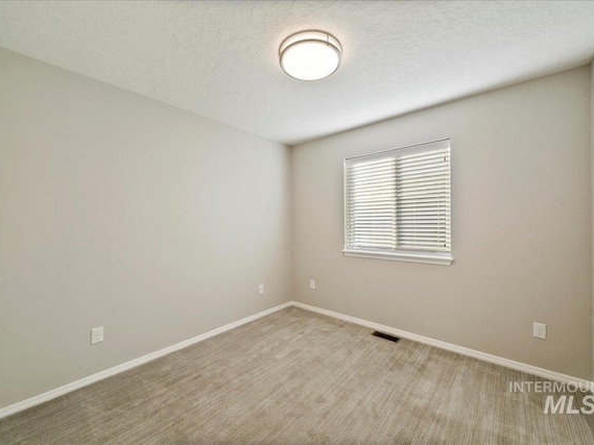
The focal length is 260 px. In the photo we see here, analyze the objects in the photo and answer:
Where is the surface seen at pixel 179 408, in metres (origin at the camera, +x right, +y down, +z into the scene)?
(-0.81, 1.28, 1.80)

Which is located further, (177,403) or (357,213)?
(357,213)

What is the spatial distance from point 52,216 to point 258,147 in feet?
7.24

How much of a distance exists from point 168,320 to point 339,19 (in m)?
2.85

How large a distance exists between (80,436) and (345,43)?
294 centimetres

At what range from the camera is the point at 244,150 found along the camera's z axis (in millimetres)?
3299

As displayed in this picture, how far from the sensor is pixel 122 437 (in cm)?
157

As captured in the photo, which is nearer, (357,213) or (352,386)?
(352,386)

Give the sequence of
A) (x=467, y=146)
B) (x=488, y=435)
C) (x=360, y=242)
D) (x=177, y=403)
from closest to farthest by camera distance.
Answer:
(x=488, y=435) < (x=177, y=403) < (x=467, y=146) < (x=360, y=242)

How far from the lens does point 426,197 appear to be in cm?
268

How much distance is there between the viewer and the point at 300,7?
1421 millimetres

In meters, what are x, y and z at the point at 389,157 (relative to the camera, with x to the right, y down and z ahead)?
(1.09, -0.75, 2.98)

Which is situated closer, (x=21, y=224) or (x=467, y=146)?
(x=21, y=224)

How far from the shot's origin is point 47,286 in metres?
1.94

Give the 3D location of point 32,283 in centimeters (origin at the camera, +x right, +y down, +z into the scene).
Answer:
(-187, 44, 189)

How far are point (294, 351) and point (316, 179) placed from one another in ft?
7.23

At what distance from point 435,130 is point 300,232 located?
7.09 ft

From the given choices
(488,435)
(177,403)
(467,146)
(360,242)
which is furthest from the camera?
(360,242)

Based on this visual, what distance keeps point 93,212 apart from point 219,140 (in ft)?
4.76

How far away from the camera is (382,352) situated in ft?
8.16

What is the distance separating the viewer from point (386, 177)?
301 centimetres

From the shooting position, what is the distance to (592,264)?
1.84 meters

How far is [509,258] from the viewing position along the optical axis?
2.18m
